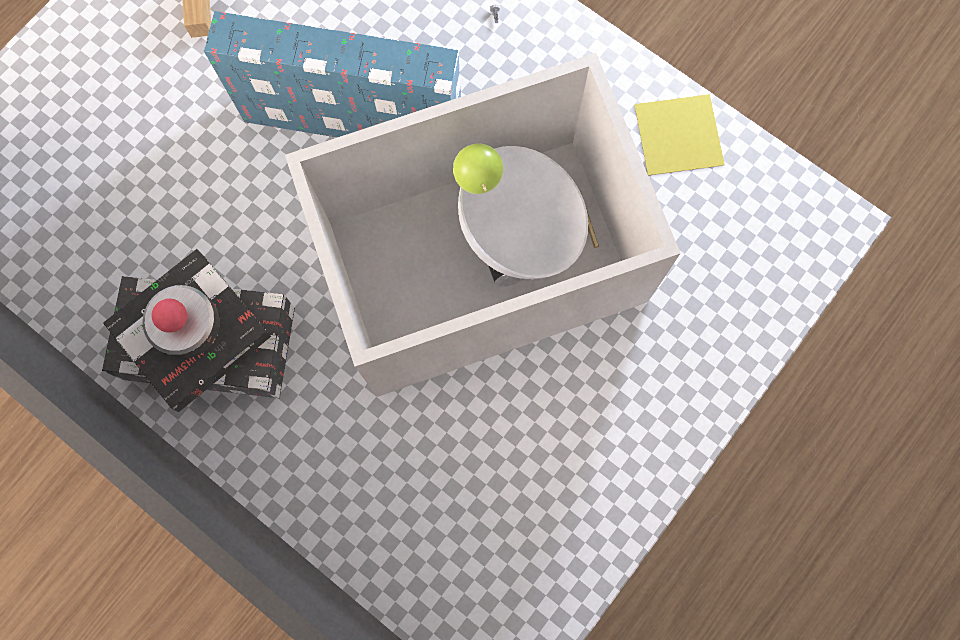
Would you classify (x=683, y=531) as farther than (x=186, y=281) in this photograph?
Yes

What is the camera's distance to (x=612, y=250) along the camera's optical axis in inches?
50.52

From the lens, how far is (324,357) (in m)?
1.256

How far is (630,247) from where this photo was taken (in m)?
1.206

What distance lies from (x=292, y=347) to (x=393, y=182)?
0.837 feet

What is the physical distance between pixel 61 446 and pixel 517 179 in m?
1.147

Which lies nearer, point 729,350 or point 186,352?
point 186,352

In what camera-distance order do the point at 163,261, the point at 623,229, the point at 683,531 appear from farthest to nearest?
the point at 683,531 > the point at 163,261 > the point at 623,229

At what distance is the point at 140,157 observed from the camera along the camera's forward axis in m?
1.322

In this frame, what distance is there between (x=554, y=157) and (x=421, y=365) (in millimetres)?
368

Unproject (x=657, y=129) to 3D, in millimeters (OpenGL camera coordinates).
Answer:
(247, 265, -1324)

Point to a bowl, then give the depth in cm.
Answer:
[526, 217], 124.7 cm

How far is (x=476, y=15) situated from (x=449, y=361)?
523 millimetres

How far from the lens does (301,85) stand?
3.882 ft

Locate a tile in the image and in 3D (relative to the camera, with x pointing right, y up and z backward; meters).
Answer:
[679,134], at (0.277, 0.257, -1.322)

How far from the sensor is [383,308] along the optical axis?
1.267 m

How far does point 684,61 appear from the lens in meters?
2.034

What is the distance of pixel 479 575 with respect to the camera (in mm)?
1191

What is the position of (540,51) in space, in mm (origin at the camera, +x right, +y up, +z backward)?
(86, 382, -1355)
